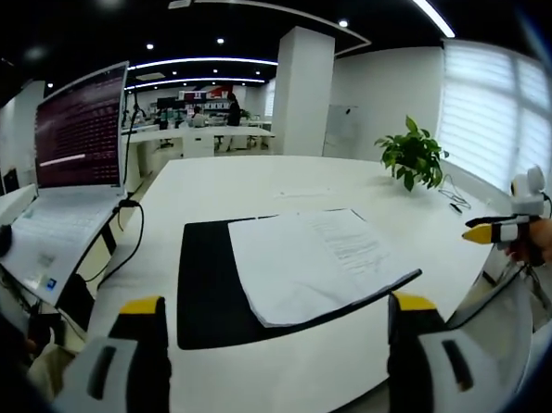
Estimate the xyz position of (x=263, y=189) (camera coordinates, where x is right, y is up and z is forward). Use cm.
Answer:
(-4.2, 6.0, 68.3)

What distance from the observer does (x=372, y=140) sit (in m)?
2.85

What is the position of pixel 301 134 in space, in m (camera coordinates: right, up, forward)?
(0.390, 1.129, 2.904)

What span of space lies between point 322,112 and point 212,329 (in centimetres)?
324.0

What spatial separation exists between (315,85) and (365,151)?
1387 millimetres

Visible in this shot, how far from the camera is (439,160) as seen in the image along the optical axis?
0.72 meters

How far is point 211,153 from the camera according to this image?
7.386ft

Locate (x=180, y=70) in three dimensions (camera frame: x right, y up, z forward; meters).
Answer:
(-3.196, 4.546, 4.768)

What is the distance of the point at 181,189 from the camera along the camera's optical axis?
0.64 meters

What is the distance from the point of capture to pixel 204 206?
0.54 metres

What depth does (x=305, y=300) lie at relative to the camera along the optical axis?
27.9 cm

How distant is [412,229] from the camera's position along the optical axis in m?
0.51

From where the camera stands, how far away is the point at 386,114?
2486 millimetres

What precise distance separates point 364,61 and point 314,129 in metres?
1.83

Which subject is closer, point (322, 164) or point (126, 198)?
point (126, 198)

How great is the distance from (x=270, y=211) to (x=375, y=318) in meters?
0.38

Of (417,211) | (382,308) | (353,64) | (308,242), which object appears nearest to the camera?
(382,308)

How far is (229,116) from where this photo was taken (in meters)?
4.14

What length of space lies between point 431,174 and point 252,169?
0.93 metres

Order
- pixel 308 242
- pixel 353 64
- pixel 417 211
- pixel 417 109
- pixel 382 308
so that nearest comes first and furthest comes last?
pixel 382 308
pixel 308 242
pixel 417 211
pixel 417 109
pixel 353 64

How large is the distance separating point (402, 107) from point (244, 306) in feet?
10.40

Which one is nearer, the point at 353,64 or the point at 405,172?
the point at 405,172

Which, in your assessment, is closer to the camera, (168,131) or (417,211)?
(417,211)
